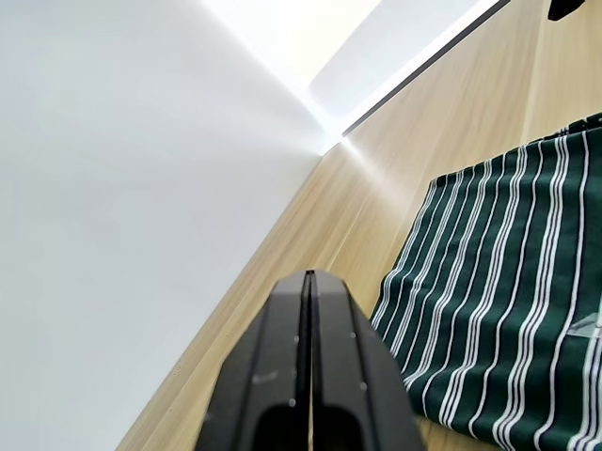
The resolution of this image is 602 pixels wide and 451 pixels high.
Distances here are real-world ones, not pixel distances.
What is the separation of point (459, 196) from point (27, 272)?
776mm

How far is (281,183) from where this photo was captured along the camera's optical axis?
0.898 metres

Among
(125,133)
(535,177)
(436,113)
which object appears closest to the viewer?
(535,177)

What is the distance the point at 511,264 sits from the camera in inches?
8.82

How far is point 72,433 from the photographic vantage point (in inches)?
21.46

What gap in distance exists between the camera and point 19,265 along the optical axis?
0.561 metres

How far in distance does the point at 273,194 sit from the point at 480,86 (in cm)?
57.7

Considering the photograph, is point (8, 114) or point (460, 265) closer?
point (460, 265)

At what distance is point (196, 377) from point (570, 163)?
2.015 feet

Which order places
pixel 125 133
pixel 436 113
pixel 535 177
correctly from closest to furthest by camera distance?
pixel 535 177 < pixel 436 113 < pixel 125 133

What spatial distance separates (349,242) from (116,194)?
57.7cm

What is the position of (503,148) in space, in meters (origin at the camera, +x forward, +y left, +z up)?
(0.319, -0.221, 0.108)

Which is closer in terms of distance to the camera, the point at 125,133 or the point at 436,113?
the point at 436,113

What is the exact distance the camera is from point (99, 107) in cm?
68.1

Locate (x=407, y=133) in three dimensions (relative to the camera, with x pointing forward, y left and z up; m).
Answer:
(0.550, -0.197, 0.215)

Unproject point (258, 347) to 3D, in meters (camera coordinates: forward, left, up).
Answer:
(0.065, 0.011, -0.023)

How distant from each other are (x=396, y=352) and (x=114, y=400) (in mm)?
635

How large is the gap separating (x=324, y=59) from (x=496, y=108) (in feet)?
2.233

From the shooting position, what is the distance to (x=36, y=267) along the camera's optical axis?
57.5 centimetres

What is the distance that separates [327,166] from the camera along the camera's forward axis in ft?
2.800

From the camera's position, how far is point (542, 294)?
193 mm

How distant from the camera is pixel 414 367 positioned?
23.1 cm

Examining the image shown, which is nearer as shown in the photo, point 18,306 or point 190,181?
point 18,306
